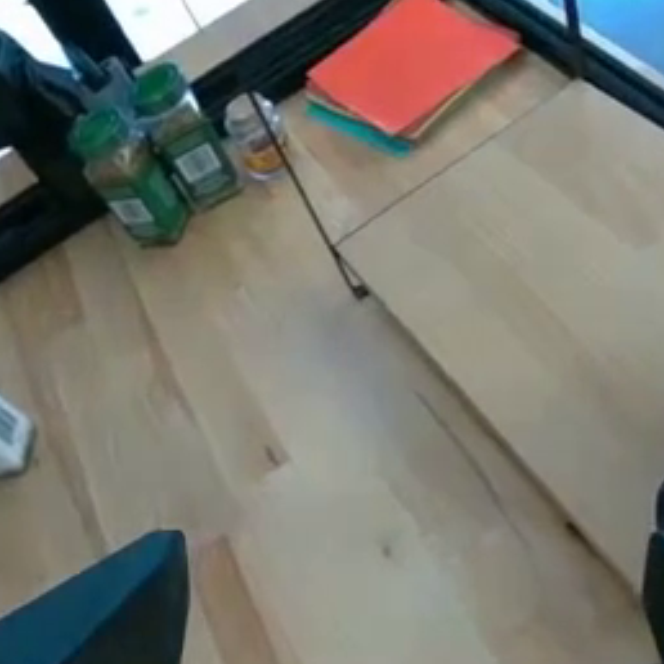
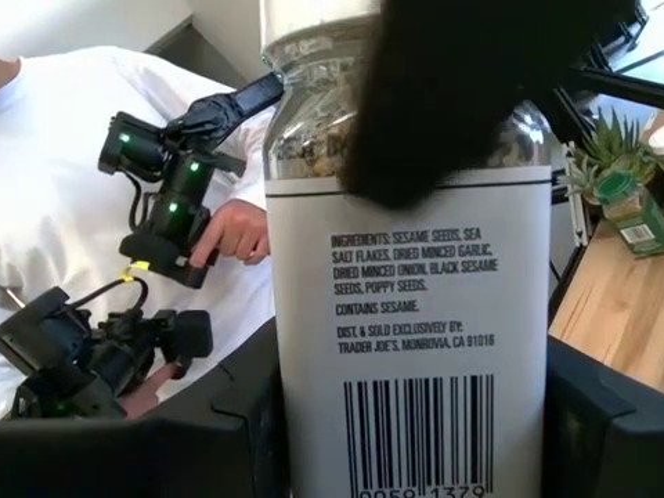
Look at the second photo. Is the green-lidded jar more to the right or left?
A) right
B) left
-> A
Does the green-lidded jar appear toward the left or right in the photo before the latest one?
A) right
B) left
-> B
